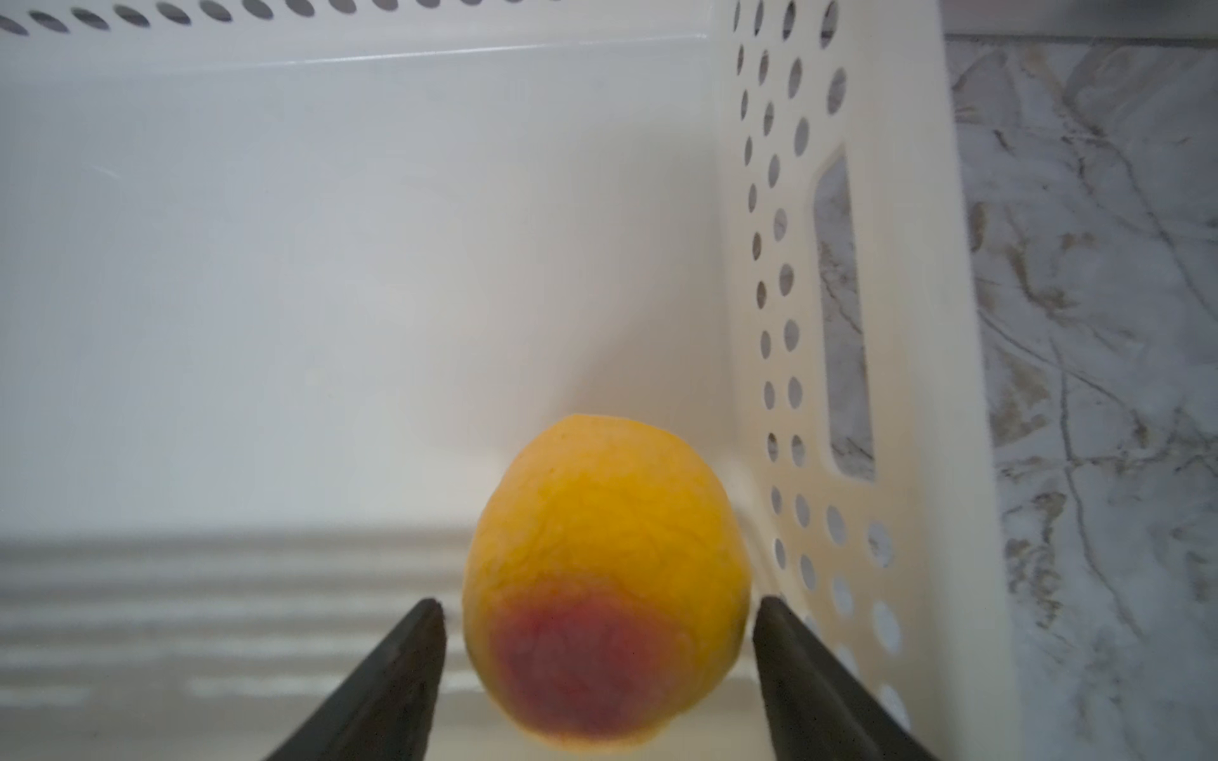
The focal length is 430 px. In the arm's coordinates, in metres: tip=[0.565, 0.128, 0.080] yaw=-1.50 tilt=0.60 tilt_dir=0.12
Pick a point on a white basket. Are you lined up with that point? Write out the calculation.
White basket: at (374, 231)
Where the gripper would land if lowered straight down: (602, 621)
Gap right in the image ~ -0.086 m
Gap up in the image ~ 0.108 m
Image right, in the arm's axes = (cos(yaw), sin(yaw)) = (cos(-1.50), sin(-1.50)) = (0.071, -0.997)
Image up, in the arm's axes = (-sin(yaw), cos(yaw)) = (0.997, 0.071)
Move = gap right * image right + gap up * image up = -0.086 * (0.071, -0.997) + 0.108 * (0.997, 0.071) = (0.102, 0.093) m
Target = tip + move = (0.565, 0.128) + (0.102, 0.093) = (0.667, 0.221) m
Length of the move = sqrt(0.102**2 + 0.093**2) = 0.138 m
Lined up (within 0.02 m)? 0.138 >= 0.02, so no
